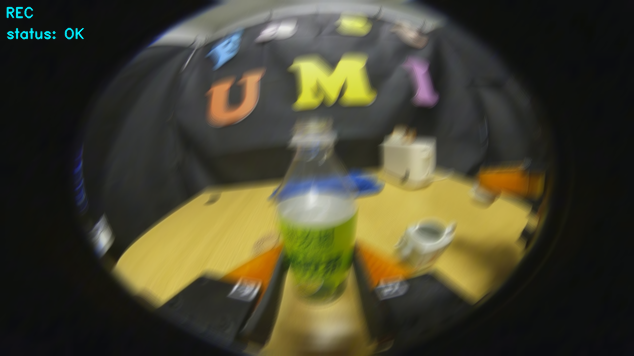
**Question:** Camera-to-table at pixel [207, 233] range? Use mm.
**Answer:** approx. 270 mm

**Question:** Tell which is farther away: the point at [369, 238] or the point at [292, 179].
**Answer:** the point at [369, 238]

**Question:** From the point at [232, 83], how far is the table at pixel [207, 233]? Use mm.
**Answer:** approx. 727 mm

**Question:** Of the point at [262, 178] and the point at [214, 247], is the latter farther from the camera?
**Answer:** no

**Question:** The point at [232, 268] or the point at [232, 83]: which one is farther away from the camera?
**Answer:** the point at [232, 83]

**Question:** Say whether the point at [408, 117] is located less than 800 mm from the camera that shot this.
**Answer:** yes

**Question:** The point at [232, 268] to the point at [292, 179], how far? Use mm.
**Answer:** approx. 203 mm

